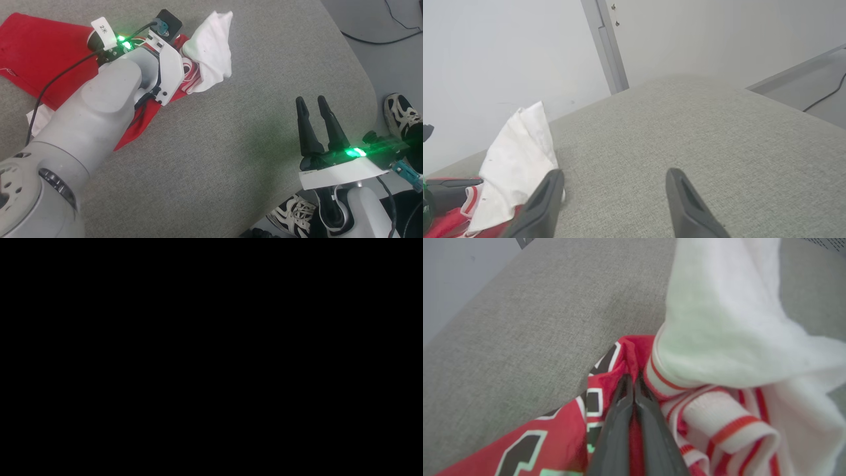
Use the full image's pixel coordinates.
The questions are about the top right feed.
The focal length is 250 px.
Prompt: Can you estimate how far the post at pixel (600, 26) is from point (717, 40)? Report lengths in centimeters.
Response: 39.5 centimeters.

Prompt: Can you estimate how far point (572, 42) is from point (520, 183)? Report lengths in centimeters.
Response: 45.7 centimeters.

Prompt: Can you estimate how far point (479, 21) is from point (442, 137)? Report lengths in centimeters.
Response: 28.7 centimeters.

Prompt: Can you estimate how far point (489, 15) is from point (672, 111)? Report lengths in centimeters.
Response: 43.4 centimeters.

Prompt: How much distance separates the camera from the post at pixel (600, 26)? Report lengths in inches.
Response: 26.1 inches.

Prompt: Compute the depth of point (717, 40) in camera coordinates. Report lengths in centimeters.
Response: 84.3 centimeters.

